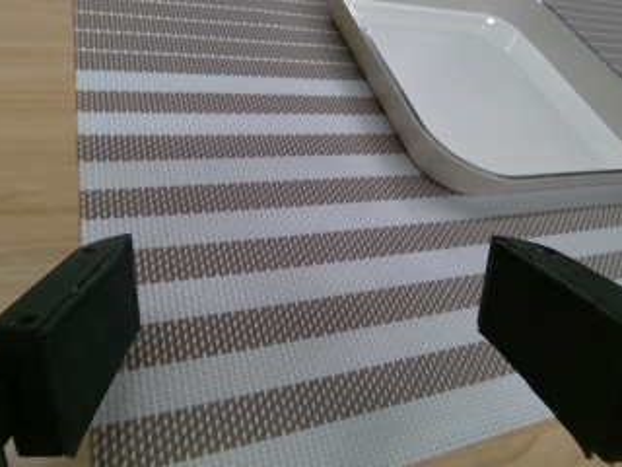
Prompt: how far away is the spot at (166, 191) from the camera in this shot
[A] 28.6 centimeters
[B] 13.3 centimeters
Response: [B]

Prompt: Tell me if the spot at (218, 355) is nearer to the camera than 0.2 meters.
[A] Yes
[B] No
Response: [A]

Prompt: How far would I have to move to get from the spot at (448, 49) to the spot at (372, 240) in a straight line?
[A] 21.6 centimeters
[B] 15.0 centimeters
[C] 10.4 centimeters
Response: [B]

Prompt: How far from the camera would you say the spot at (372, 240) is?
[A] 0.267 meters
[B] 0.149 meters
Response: [B]

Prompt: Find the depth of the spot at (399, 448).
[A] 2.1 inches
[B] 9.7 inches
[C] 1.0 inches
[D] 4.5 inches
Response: [D]

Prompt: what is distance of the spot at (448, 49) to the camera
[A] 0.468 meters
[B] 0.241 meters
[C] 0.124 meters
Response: [B]

